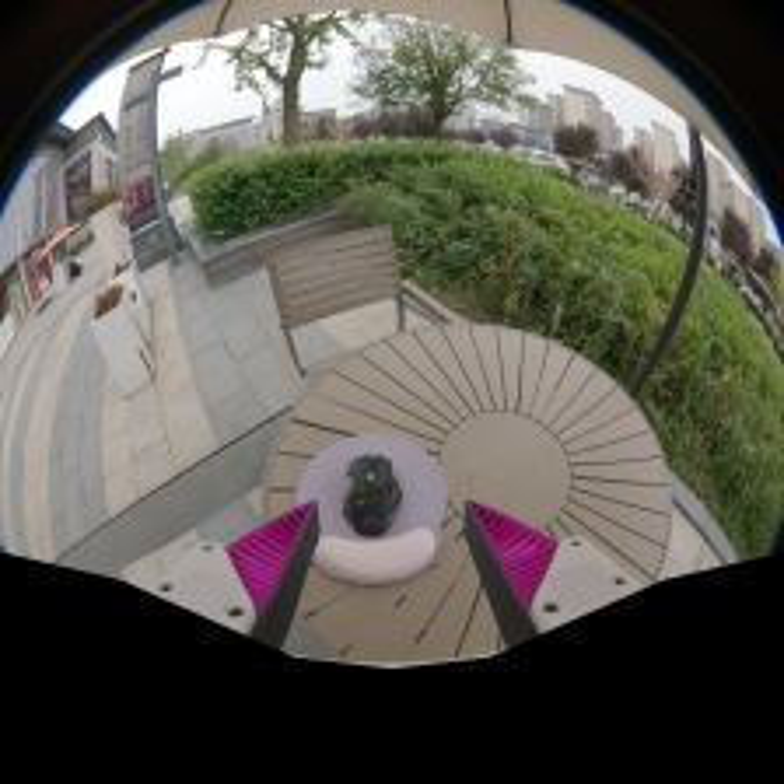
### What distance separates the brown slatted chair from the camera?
107cm

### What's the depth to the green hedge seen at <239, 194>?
236cm

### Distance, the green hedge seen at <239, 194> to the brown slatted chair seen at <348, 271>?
247cm

